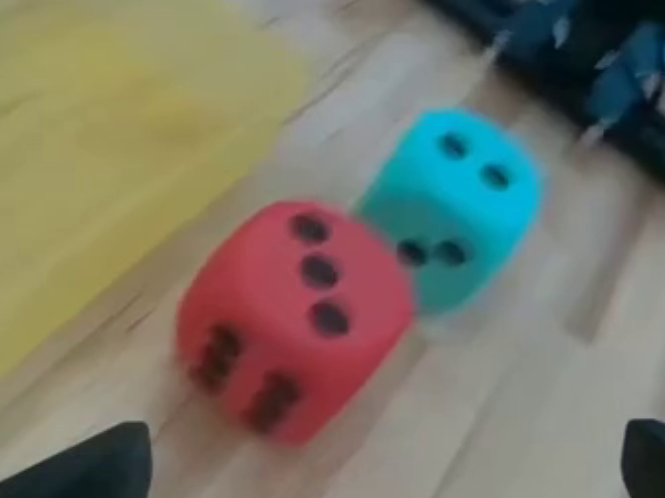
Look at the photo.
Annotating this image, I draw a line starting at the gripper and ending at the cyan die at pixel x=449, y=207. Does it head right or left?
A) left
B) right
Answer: B)
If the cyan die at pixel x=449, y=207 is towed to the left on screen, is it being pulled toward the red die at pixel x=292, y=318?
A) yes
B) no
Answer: A)
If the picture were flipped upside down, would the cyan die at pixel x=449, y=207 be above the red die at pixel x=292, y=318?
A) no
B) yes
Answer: A)
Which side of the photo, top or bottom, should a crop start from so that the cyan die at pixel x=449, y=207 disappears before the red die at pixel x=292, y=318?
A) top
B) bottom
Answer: A)
